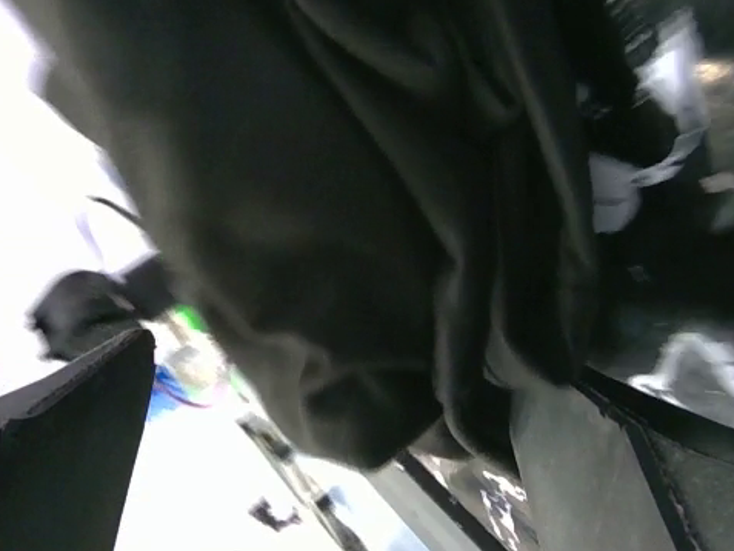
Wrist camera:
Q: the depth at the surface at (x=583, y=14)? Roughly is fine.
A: 4 inches.
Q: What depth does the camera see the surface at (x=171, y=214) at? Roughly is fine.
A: 4 inches.
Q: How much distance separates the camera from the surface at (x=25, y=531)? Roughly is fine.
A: 3 inches.
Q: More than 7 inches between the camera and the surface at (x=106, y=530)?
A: No.
